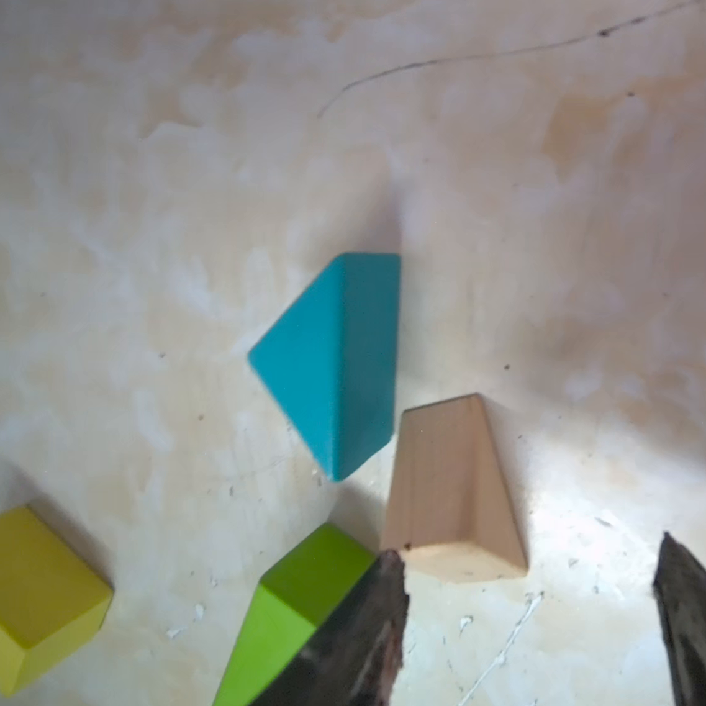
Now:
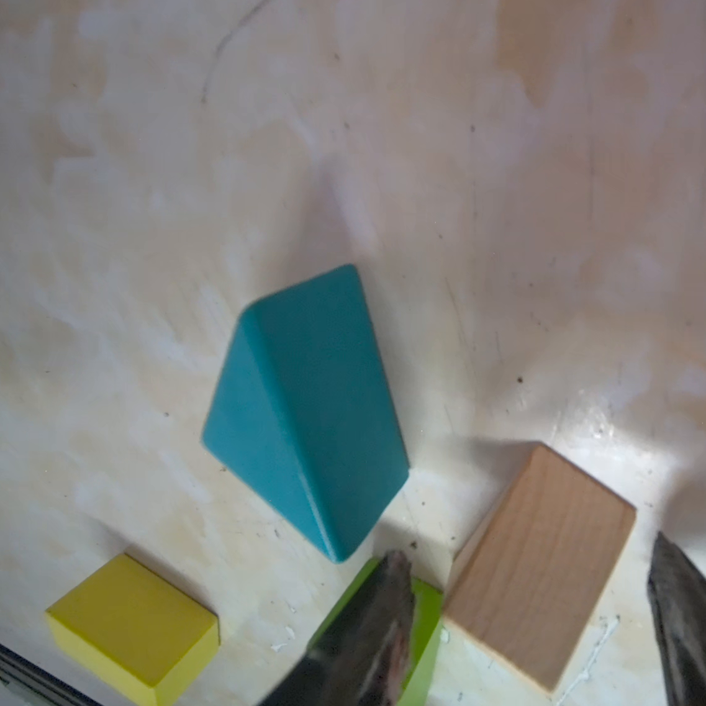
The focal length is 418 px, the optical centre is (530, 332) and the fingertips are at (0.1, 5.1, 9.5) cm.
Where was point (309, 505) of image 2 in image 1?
[329, 426]
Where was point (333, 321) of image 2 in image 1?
[381, 291]
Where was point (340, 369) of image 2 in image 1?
[376, 326]
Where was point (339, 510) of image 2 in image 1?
[348, 438]
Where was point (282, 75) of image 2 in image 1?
[388, 116]
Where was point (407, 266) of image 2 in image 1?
[440, 266]
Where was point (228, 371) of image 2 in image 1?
[301, 301]
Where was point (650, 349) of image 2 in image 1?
[605, 356]
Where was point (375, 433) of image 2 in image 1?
[381, 389]
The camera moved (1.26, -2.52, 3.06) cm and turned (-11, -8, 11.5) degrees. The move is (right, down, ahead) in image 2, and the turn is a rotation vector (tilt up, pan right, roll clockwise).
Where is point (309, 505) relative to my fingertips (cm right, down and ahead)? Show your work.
In image 1: (329, 426)
Lens distortion: small
Corrected for the turn = (329, 426) rotated by (11, 8, -11.5) degrees = (414, 371)
Disparity in y = 371 − 505 = -134 px
Pixels from centre = 371 − 332 = 39 px
Depth = (focal length × move down − pixels from centre × move ahead) ÷ disparity = (418 × (-2.52) − 39 × 3.06) ÷ (-134) = (-1053.36 − 119.34) ÷ (-134) = -1172.7 ÷ (-134) = 8.8 cm
Right of the camera ≈ -4.6 cm
Down from the camera ≈ 3.4 cm
From the fingertips = (right, down, depth) − fingertips = (-4.6, 3.4, 8.8) − (0.1, 5.1, 9.5) = (-4.7, -1.7, -0.7) cm
Between the fingers? no
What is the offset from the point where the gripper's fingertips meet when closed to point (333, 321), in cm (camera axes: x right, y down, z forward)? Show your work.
In image 1: (381, 291)
Lens distortion: small
Corrected for the turn = (381, 291) rotated by (11, 8, -11.5) degrees = (427, 236)
Disparity in x = 427 − 333 = 94 px
Pixels from centre = 427 − 530 = -103 px
Depth = (focal length × move right − pixels from centre × move ahead) ÷ disparity = (418 × 1.26 − (-103) × 3.06) ÷ 94 = (526.68 − (-315.18)) ÷ 94 = 841.86 ÷ 94 = 9.0 cm
Right of the camera = (x − centre x) × depth ÷ focal length = (333 − 530) × 9.0 ÷ 418 = -4.2 cm
Down from the camera = (y − centre y) × depth ÷ focal length = (321 − 332) × 9.0 ÷ 418 = -0.2 cm
From the fingertips = (right, down, depth) − fingertips = (-4.2, -0.2, 9.0) − (0.1, 5.1, 9.5) = (-4.3, -5.3, -0.5) cm
Between the fingers? no
